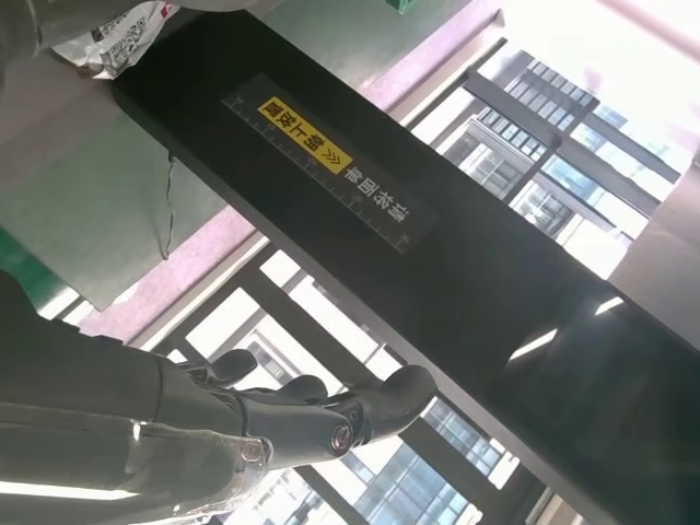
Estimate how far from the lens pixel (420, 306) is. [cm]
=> Depth: 34.1 cm.
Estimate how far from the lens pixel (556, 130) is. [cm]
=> Depth: 356.3 cm.
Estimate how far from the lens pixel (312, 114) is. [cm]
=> Depth: 39.4 cm.
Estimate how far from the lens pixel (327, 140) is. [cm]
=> Depth: 38.5 cm.
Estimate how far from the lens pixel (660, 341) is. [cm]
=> Depth: 35.3 cm.
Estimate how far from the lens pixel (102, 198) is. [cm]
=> Depth: 50.6 cm.
